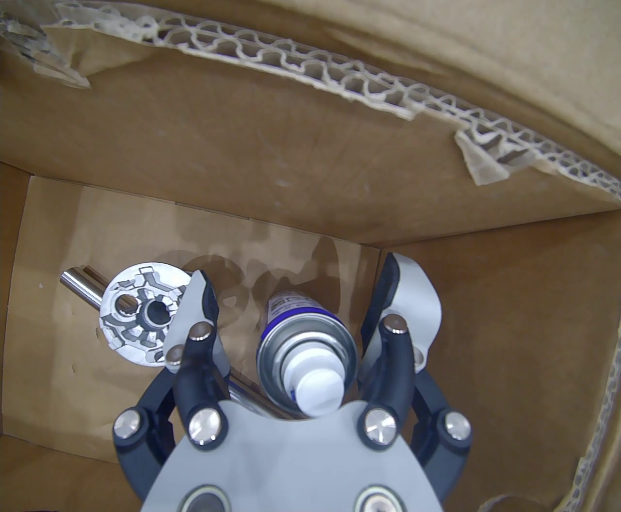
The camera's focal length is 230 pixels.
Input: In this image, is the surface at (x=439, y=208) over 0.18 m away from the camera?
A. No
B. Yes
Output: A
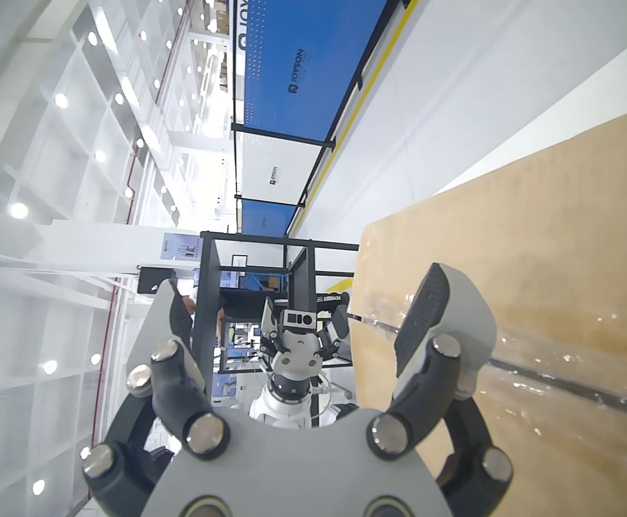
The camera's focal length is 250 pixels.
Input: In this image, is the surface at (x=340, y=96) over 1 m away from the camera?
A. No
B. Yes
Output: B
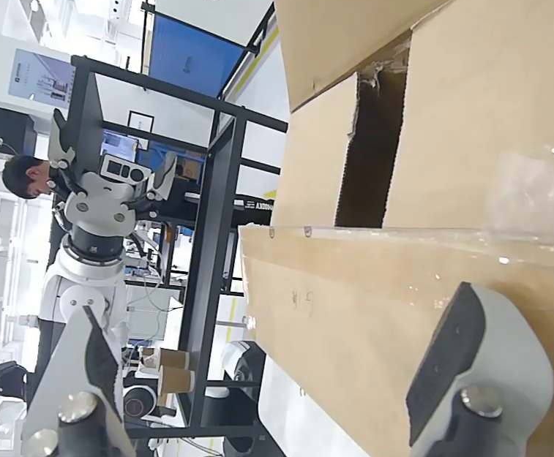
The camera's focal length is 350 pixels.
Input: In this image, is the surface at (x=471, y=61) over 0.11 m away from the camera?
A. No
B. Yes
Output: B
